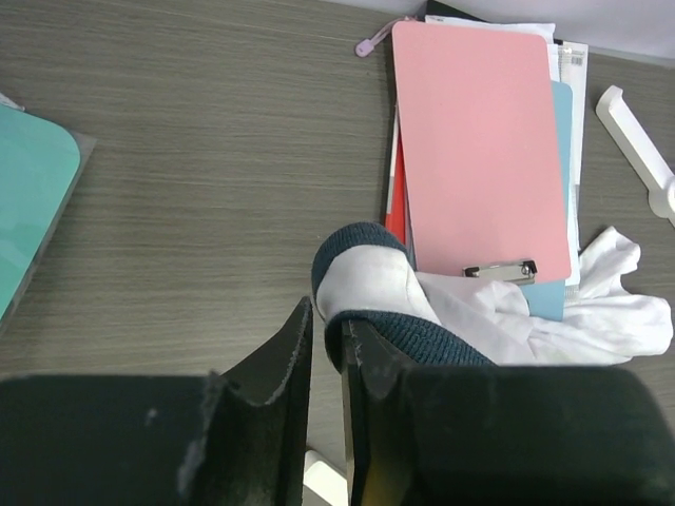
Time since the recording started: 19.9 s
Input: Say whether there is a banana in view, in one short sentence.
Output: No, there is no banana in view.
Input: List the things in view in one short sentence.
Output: There is a pink clipboard on a stack of flat items, a white cloth with a dark ribbed band, a green board, white plastic objects and a black gripper on a wood-grain surface.
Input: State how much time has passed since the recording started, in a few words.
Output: 19.9 s
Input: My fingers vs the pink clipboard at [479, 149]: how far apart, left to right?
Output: That's 17.1 cm right.
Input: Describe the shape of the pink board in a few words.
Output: Rectangle with rounded corners
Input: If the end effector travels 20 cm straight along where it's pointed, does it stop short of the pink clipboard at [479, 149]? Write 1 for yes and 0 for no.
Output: 1
